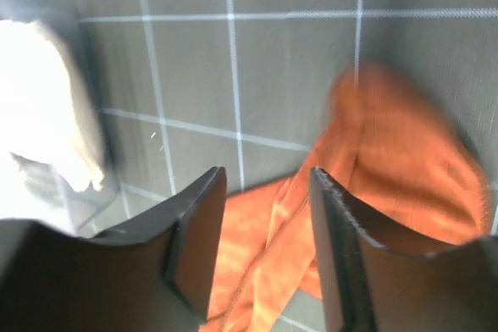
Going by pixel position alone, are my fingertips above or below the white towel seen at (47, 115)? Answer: below
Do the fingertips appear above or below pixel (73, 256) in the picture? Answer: above
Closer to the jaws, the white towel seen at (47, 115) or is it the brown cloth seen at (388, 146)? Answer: the brown cloth
